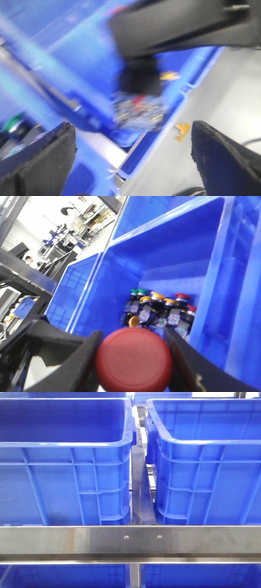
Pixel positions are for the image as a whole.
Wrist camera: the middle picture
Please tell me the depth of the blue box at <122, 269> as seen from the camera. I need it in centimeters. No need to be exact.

66

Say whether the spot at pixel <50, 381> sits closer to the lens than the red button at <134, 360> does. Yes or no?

Yes.

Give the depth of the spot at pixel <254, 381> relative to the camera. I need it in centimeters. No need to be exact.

20

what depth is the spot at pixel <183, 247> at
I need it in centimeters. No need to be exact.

48

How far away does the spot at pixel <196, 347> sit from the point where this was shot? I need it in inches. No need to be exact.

9

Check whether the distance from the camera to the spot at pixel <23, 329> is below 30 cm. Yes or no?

Yes.

